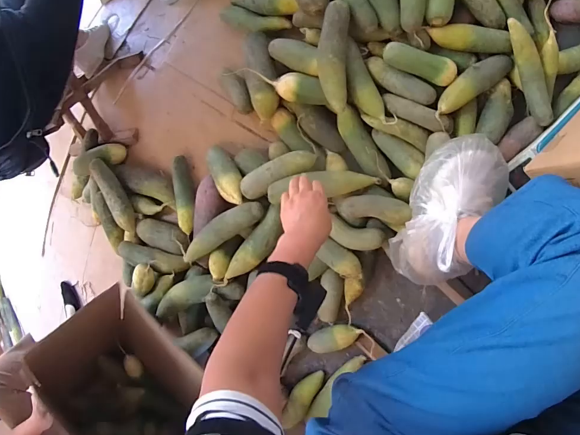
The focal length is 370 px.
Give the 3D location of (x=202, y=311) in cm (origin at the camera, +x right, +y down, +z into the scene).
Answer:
(-23.3, 23.1, 89.0)

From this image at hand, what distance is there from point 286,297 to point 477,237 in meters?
0.241

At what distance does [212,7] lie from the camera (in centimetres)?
84.7

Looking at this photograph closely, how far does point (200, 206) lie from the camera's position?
2.644 ft

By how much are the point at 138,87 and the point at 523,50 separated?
97.0 cm

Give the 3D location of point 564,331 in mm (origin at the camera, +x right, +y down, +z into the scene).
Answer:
(191, 90, 202)

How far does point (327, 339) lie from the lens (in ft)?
2.528

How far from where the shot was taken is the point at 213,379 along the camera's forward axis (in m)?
0.315

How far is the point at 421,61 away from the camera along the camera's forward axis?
59.7 cm

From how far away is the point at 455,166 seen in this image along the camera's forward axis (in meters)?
0.542

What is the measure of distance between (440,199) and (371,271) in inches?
9.91

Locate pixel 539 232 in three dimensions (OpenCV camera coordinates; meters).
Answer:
(0.214, 0.016, 0.265)

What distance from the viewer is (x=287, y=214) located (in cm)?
54.1

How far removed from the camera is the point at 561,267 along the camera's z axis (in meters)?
0.220

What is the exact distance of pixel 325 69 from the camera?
619mm
